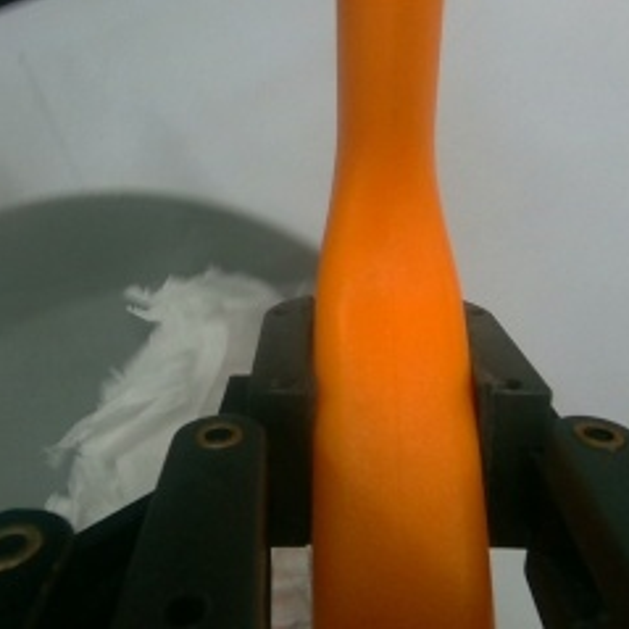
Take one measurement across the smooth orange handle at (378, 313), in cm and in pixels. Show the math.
Actual size ≈ 2.3 cm
Edges: (317, 313), (461, 313)
Size in pixels = 461 - 317 = 144 px
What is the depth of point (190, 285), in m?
0.212
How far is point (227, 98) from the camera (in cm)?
26.5
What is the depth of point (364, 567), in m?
0.069
